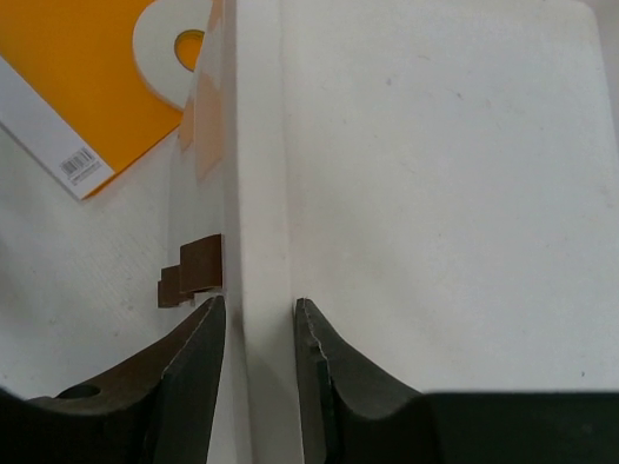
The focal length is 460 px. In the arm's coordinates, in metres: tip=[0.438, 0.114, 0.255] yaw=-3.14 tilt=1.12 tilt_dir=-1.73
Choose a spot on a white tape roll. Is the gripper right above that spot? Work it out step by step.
White tape roll: at (179, 13)
Spot straight below the gripper: (258, 310)
Error right in the picture ≈ -0.017 m
Error up in the picture ≈ 0.273 m
Picture right, in the arm's axes = (cos(yaw), sin(yaw)) = (cos(-3.14), sin(-3.14)) = (-1.000, -0.002)
Picture up, in the arm's axes = (-sin(yaw), cos(yaw)) = (0.002, -1.000)
Move = error right × picture right + error up × picture up = -0.017 × (-1.000, -0.002) + 0.273 × (0.002, -1.000) = (0.018, -0.273) m
Goal = tip + move = (0.438, 0.114) + (0.018, -0.273) = (0.456, -0.159) m
Length of the move = √(0.018² + (-0.273)²) = 0.274 m
Lined up (within 0.02 m)? 0.274 ≥ 0.02, so no
